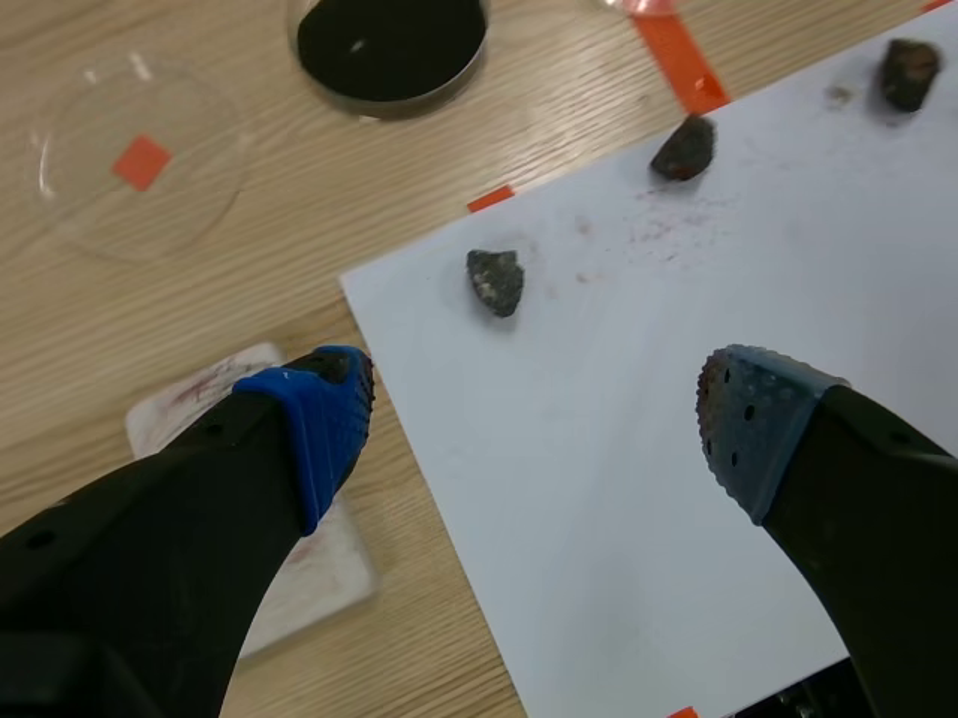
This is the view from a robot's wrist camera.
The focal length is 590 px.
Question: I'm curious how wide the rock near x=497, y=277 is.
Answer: Just about 2.0cm.

